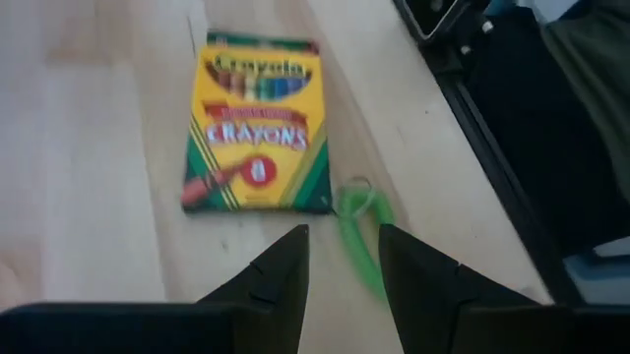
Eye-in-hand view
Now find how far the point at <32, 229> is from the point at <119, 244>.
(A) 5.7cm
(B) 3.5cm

B

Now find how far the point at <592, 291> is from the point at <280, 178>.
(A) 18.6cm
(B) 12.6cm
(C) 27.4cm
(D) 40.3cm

A

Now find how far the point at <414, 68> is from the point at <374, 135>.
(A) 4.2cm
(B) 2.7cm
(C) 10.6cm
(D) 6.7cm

D

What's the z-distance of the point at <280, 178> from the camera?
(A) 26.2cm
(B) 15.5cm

B

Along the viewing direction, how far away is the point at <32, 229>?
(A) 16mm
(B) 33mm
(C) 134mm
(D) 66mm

C

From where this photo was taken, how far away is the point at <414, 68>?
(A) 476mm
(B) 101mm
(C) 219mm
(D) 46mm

C

